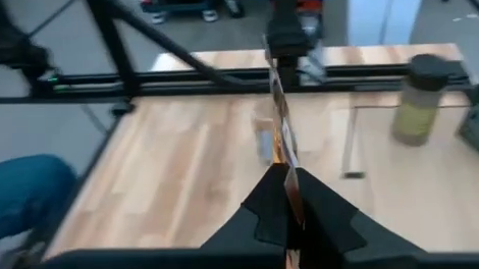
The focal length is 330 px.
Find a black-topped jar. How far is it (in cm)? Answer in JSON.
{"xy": [427, 76], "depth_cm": 33.6}
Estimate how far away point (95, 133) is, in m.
1.801
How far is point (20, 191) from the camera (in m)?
0.709
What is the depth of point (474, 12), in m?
2.358
